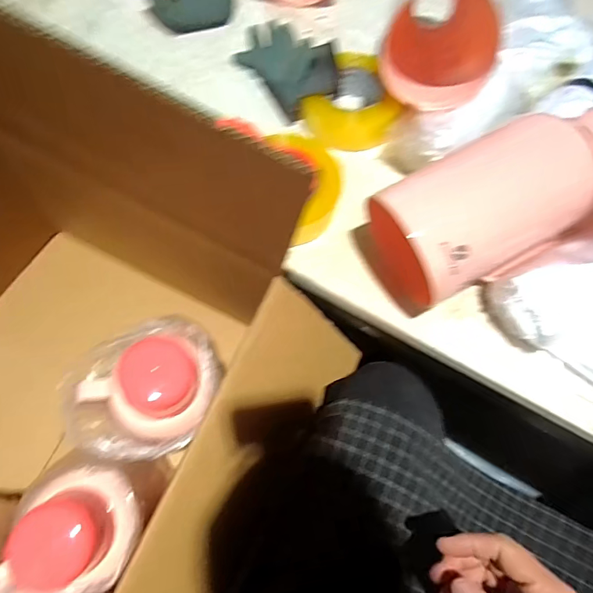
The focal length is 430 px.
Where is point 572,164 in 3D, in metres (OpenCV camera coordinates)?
(0.264, -0.126, 0.407)

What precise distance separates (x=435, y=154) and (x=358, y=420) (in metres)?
0.315

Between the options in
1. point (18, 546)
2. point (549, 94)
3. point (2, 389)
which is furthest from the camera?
point (2, 389)

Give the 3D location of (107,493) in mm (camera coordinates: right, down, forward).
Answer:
(-202, 212, 457)

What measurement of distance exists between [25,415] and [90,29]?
0.608 m

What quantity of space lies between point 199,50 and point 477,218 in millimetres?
506

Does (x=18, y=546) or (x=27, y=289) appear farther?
(x=27, y=289)

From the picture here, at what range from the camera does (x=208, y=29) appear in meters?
0.680

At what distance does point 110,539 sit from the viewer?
0.449 m

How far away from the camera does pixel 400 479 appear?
0.393 meters

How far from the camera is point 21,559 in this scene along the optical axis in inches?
15.72

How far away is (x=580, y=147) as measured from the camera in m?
0.400

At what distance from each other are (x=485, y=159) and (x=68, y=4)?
668 millimetres

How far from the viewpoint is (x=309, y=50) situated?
550 millimetres

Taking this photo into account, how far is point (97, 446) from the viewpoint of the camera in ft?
1.514

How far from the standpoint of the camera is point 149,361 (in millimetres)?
428

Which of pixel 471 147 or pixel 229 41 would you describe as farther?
pixel 229 41

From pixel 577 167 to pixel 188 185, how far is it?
40.0 centimetres

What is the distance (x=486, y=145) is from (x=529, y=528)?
39.8 centimetres

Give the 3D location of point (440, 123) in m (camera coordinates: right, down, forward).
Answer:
(0.174, -0.209, 0.515)

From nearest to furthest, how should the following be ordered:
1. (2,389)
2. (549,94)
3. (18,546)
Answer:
1. (18,546)
2. (549,94)
3. (2,389)

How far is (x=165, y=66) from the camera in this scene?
65.1 centimetres

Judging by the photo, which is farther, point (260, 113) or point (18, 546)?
point (260, 113)
